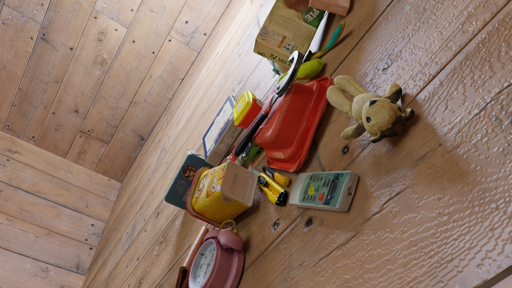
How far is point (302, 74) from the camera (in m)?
0.749
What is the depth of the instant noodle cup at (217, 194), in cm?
75.4
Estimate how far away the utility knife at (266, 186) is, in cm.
73.1
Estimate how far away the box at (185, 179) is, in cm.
112.6
